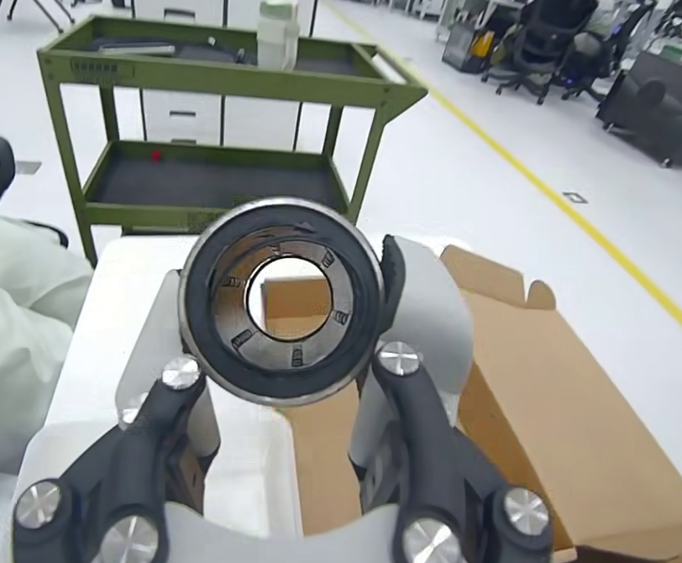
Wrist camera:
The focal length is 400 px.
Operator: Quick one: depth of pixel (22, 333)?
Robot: Pixel (22, 333) sits 0.49 meters from the camera.
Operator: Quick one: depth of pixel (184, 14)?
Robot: Pixel (184, 14) sits 1.49 meters from the camera.
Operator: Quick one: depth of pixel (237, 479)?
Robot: Pixel (237, 479) sits 0.37 meters from the camera.
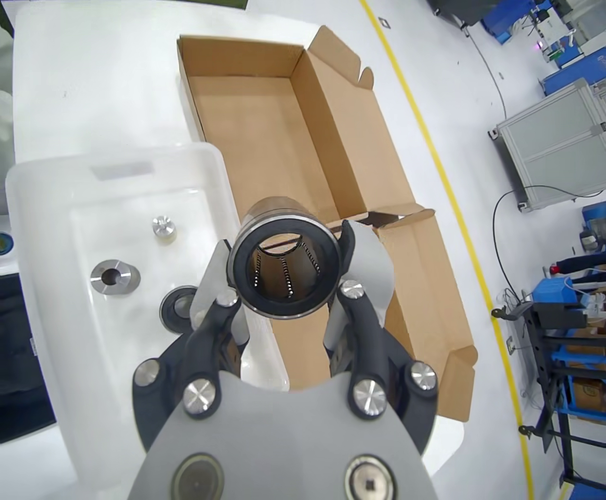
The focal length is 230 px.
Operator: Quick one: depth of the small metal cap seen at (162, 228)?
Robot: The small metal cap seen at (162, 228) sits 0.27 meters from the camera.
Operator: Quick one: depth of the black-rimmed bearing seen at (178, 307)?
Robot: The black-rimmed bearing seen at (178, 307) sits 0.24 meters from the camera.
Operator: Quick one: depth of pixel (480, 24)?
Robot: Pixel (480, 24) sits 3.47 meters from the camera.
